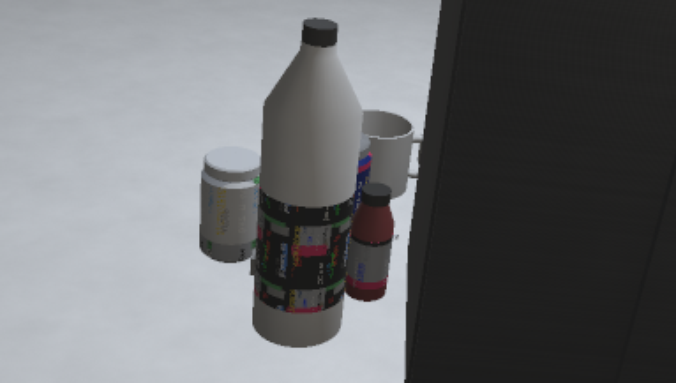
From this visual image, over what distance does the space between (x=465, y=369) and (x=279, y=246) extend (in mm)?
203

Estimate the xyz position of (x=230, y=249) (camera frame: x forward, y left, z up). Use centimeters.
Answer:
(103.6, 11.3, -6.2)

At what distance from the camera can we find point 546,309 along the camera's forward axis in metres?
0.804

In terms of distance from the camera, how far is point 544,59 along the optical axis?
700 mm

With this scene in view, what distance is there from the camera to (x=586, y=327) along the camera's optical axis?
2.657 ft

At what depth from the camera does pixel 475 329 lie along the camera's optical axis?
2.686 ft

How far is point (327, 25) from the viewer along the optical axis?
32.19 inches

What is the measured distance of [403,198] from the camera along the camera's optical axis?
3.989ft

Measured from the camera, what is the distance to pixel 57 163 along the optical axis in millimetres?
1225

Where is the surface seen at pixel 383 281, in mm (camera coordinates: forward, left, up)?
(1001, -49, -95)

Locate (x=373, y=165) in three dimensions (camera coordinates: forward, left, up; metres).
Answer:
(1.181, -0.044, 0.033)

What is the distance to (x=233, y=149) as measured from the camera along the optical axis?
1040 millimetres

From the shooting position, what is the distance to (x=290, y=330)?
0.917 meters
